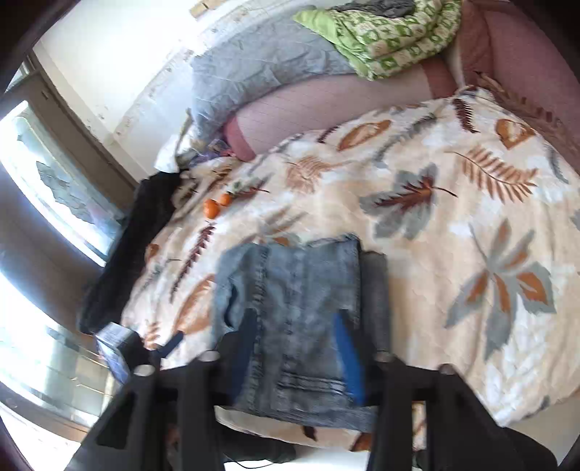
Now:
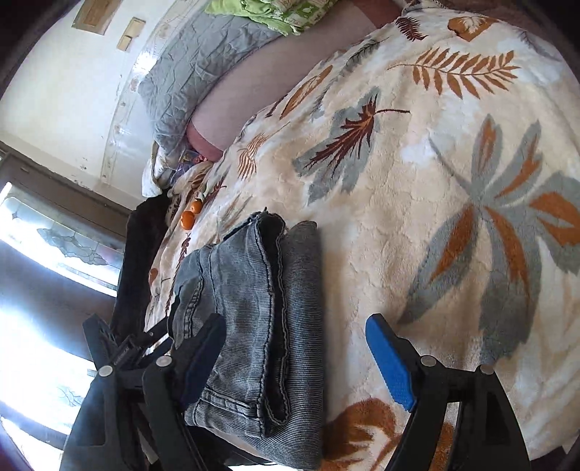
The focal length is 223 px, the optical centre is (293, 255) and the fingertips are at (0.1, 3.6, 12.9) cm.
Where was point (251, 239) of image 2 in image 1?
[347, 253]
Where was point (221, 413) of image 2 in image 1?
[307, 393]
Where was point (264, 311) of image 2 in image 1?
[350, 309]
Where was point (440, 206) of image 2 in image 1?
[470, 266]
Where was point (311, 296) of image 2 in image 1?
[387, 304]
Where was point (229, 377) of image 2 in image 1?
[313, 361]
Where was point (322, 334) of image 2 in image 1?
[390, 331]
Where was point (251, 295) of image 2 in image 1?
[335, 295]
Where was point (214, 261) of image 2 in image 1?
[301, 260]
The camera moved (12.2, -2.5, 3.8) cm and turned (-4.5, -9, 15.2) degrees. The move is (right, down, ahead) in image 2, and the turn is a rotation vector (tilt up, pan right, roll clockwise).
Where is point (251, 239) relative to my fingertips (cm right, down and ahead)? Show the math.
Match in image 1: (347, 253)
Lens distortion: small
Without the rotation = (347, 253) rotated by (4.5, 9, -15.2) degrees = (381, 215)
Shift in x = 381 − 251 = 130 px
Pixels from centre = 381 − 293 = 88 px
Depth = (focal length × move right − pixels from centre × move ahead) ÷ shift = (223 × 12.2 − 88 × 3.8) ÷ 130 = (2720.6 − 334.4) ÷ 130 = 2386.2 ÷ 130 = 18.4 cm
Right of the camera = (x − centre x) × depth ÷ focal length = (251 − 293) × 18.4 ÷ 223 = -3.5 cm
Down from the camera = (y − centre y) × depth ÷ focal length = (239 − 255) × 18.4 ÷ 223 = -1.3 cm
From the fingertips = (right, down, depth) − fingertips = (-3.5, -1.3, 18.4) − (0.1, 3.6, 12.9) = (-3.6, -4.9, 5.5) cm
Would closing now pinch that exact spot? no
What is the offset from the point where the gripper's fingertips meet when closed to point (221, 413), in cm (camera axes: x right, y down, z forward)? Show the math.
Match in image 1: (307, 393)
Lens distortion: too large to triangulate
Estimated depth ≈ 13.5 cm
Right of the camera ≈ -5.6 cm
Down from the camera ≈ 12.3 cm
From the fingertips = (right, down, depth) − fingertips = (-5.6, 12.3, 13.5) − (0.1, 3.6, 12.9) = (-5.7, 8.7, 0.6) cm
Would closing now pinch that exact spot? no
